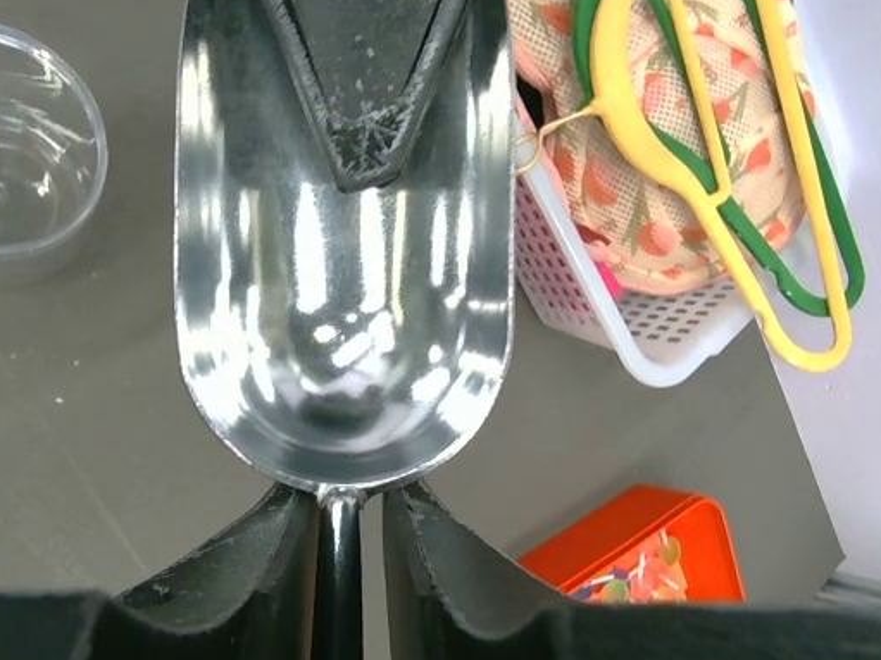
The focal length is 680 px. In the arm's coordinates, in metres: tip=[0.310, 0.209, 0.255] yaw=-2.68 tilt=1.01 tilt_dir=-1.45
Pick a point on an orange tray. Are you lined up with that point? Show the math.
Orange tray: at (581, 552)
Going straight down, the gripper lands at: (144, 433)
Gap right in the picture: about 0.280 m
Gap up in the picture: about -0.081 m
Picture right, in the arm's axes = (cos(yaw), sin(yaw)) = (cos(-2.68), sin(-2.68)) = (-0.895, -0.445)
Picture up, in the arm's axes = (-sin(yaw), cos(yaw)) = (0.445, -0.895)
Move = gap right * picture right + gap up * picture up = 0.280 * (-0.895, -0.445) + (-0.081) * (0.445, -0.895) = (-0.287, -0.052) m
Goal = tip + move = (0.310, 0.209) + (-0.287, -0.052) = (0.023, 0.157) m
Length of the move = sqrt((-0.287)^2 + (-0.052)^2) = 0.292 m
Lined up (within 0.02 m)? 0.292 >= 0.02, so no
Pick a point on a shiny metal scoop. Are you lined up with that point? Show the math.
Shiny metal scoop: at (343, 319)
Going straight down, the gripper lands at: (144, 433)
Gap right in the picture: about -0.013 m (measured parallel to the ground, though from here the point appears right of the landing spot)
Gap up in the picture: about 0.029 m
Picture right, in the arm's axes = (cos(yaw), sin(yaw)) = (cos(-2.68), sin(-2.68)) = (-0.895, -0.445)
Picture up, in the arm's axes = (-sin(yaw), cos(yaw)) = (0.445, -0.895)
Move = gap right * picture right + gap up * picture up = -0.013 * (-0.895, -0.445) + 0.029 * (0.445, -0.895) = (0.025, -0.020) m
Goal = tip + move = (0.310, 0.209) + (0.025, -0.020) = (0.335, 0.189) m
Length of the move = sqrt(0.025^2 + (-0.020)^2) = 0.032 m
Lined up (within 0.02 m)? 0.032 >= 0.02, so no
